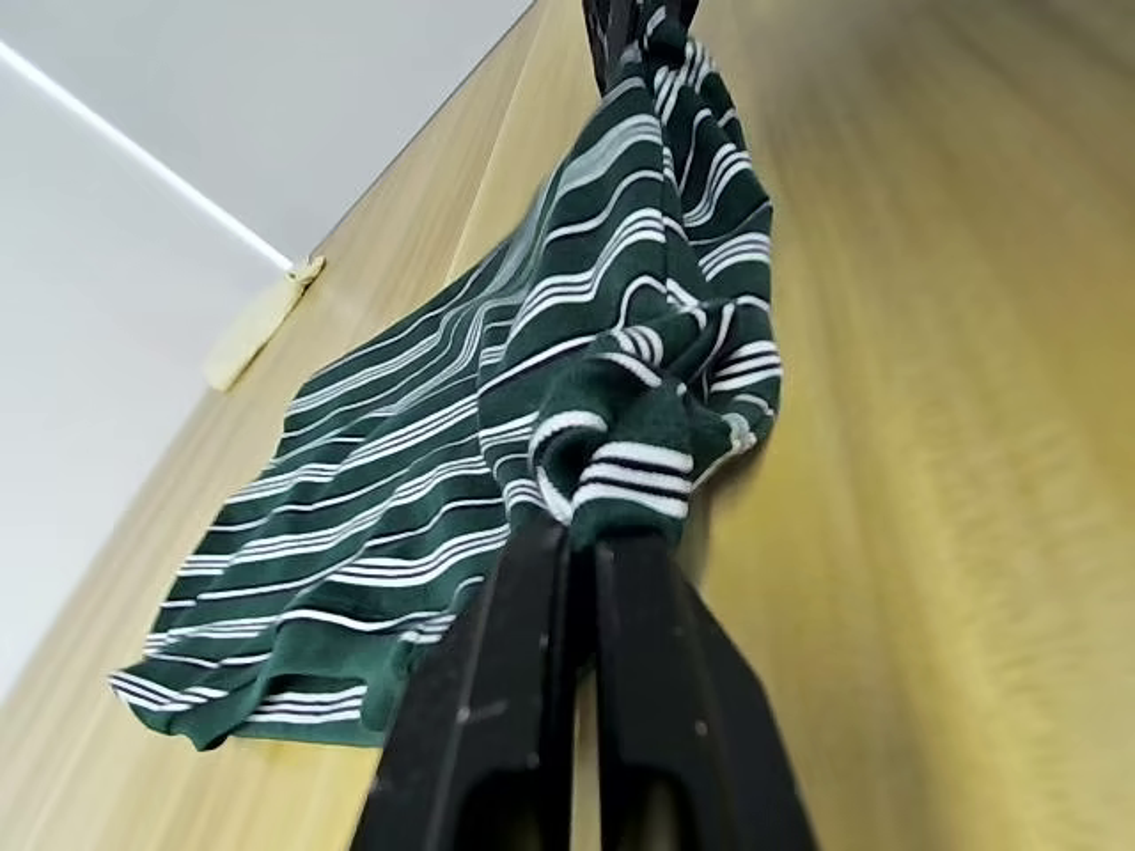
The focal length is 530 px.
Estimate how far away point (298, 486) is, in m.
0.27
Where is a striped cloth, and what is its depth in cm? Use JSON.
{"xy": [593, 367], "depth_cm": 9.9}
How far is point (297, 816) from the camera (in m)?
0.17
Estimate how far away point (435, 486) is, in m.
0.18
